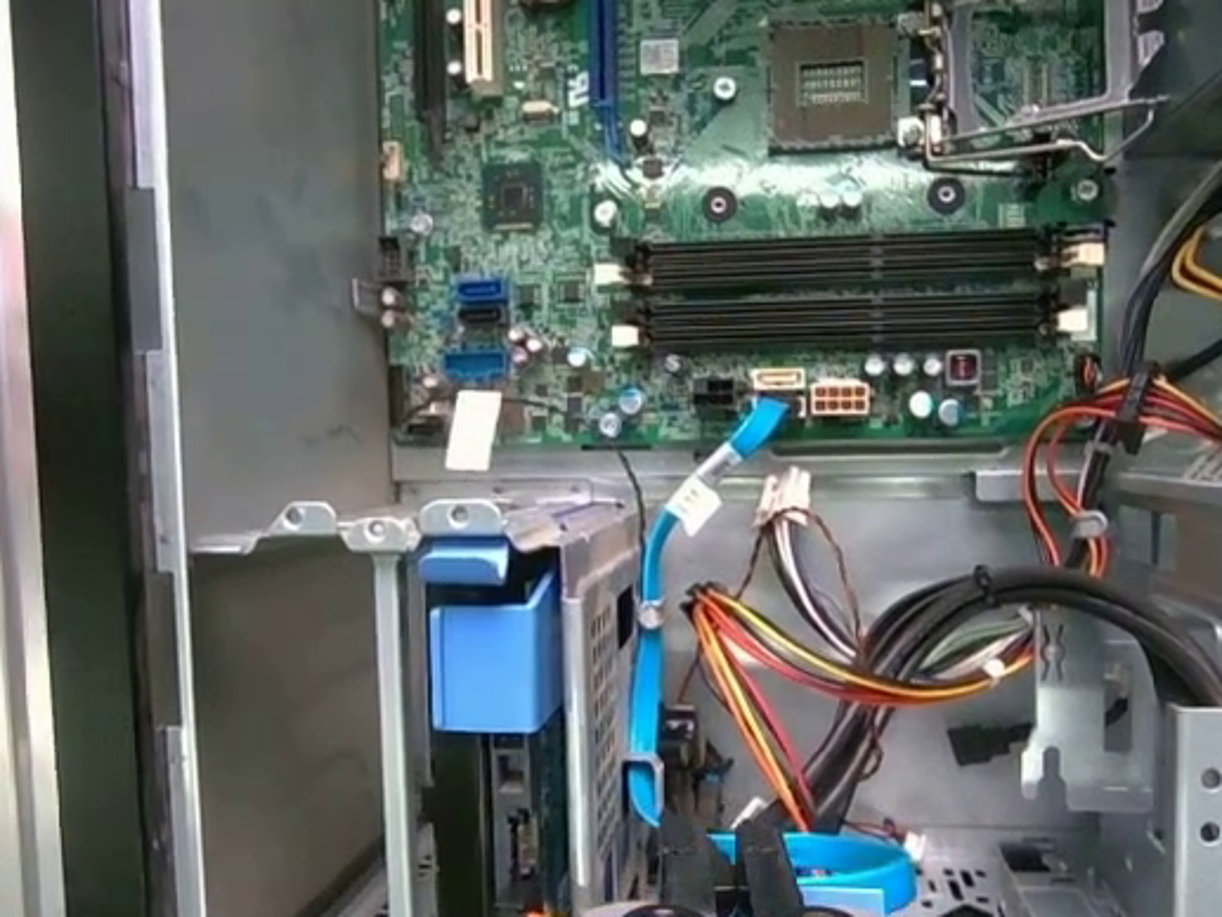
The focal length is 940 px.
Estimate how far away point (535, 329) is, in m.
0.329
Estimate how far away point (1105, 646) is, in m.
0.271
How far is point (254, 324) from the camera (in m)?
0.263
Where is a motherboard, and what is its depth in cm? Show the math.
Position in the image: (667, 204)
Endpoints: (384, 183), (1109, 183)
Apparent size = 1109 - 384 = 725 px
Physical size ≈ 24.7 cm
Distance from the camera = focal length × physical size / apparent size = 940 × 24.7 / 725 = 32.0 cm
